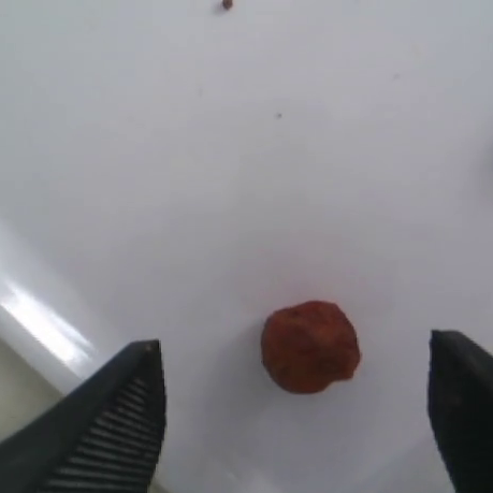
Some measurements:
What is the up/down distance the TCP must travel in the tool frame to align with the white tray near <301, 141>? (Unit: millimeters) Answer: up 46
